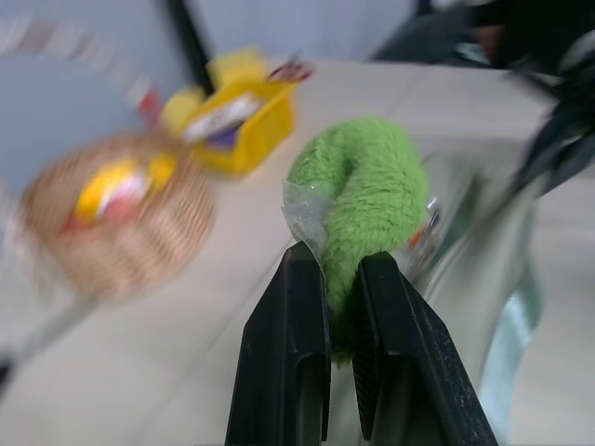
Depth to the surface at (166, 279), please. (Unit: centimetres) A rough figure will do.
It's roughly 41 cm from the lens.
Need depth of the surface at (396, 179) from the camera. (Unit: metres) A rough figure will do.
0.09 m from the camera.
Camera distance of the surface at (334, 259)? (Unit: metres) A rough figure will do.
It's about 0.08 m away.
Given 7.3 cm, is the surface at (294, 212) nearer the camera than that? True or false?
False
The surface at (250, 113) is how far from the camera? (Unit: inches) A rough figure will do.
I'd say 20 in.
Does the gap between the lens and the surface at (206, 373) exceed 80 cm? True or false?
False
